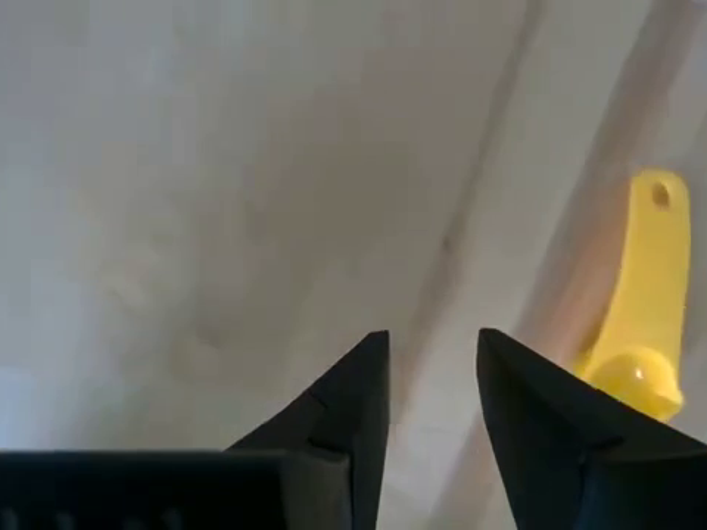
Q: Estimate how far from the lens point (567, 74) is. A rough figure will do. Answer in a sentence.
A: That's 188 mm.
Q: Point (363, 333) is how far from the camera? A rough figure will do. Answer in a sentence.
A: Point (363, 333) sits about 209 mm away.
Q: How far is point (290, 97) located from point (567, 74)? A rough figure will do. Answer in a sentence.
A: It comes to 112 mm.
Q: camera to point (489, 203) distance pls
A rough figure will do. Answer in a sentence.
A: It's 200 mm away.
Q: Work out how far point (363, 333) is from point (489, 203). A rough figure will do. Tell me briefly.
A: Straight line: 78 mm.
